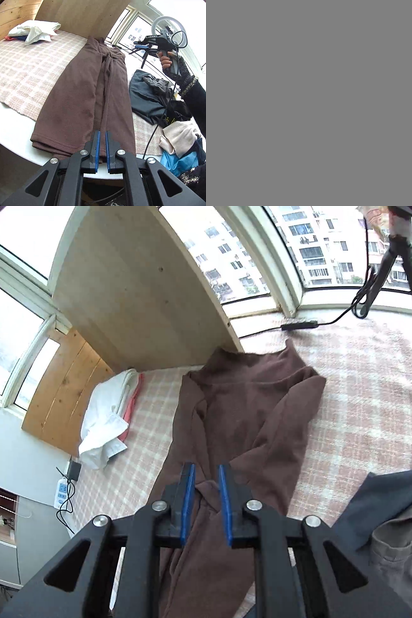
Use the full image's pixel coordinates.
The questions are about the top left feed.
Question: dist point (155, 36) to point (51, 97), in centimetres? Just the number.
Answer: 36.1

Question: dist the cream knit located at (179, 136) to point (85, 169), in centimetres? Just the number.
Answer: 35.9

Question: dist point (40, 60) to point (78, 156), in centimetres? Just the number.
Answer: 29.8

Question: dist point (184, 114) to point (77, 76), in centimetres? Just the number.
Answer: 44.2

Question: How far from the camera would you say the cream knit located at (179, 136) is, in centimetres? Just the number.
Answer: 25.6

Question: Quick sanity check: point (184, 114) more than 60 centimeters out from the camera?
Answer: no

Question: What's the depth of point (40, 60) in this frame, in centimetres? Just the number.
Answer: 23.6

